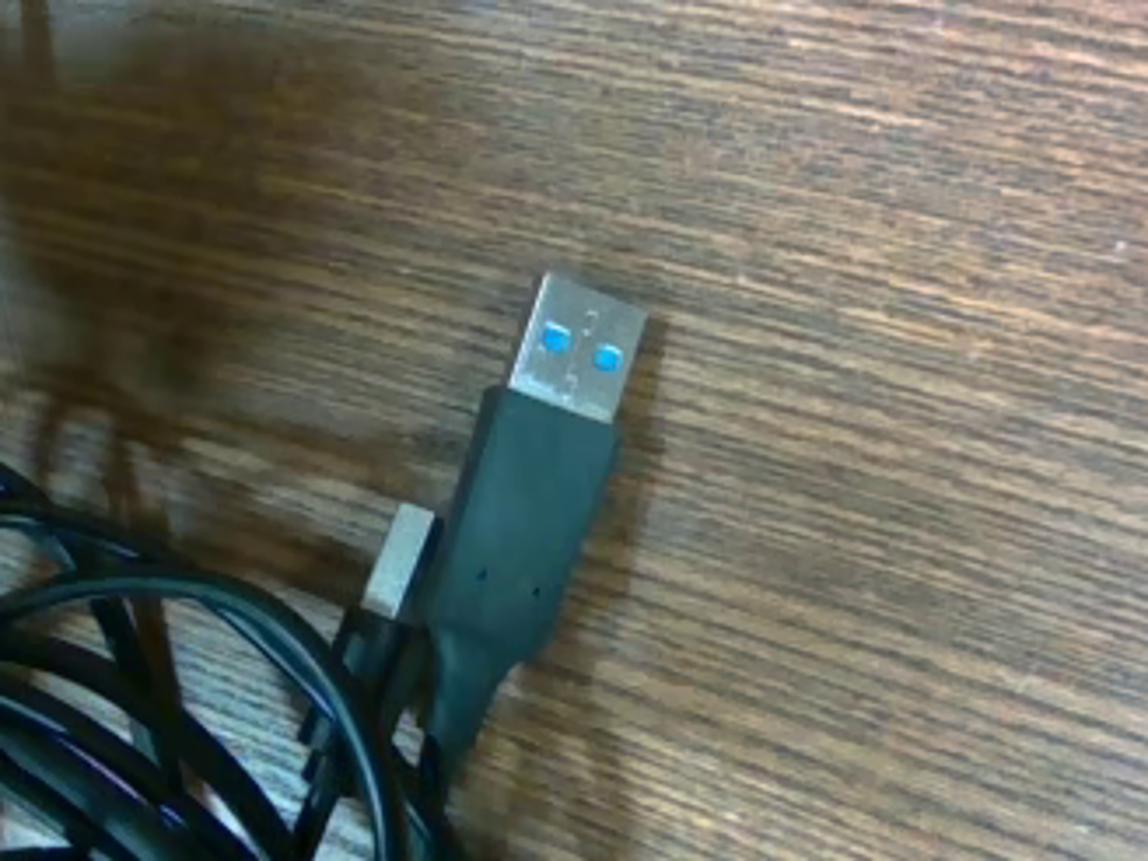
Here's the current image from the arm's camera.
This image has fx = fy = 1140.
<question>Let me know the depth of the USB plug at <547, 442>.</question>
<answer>11.6cm</answer>
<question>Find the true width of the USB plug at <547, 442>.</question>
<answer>1.4cm</answer>
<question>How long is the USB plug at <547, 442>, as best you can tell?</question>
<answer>5.1cm</answer>
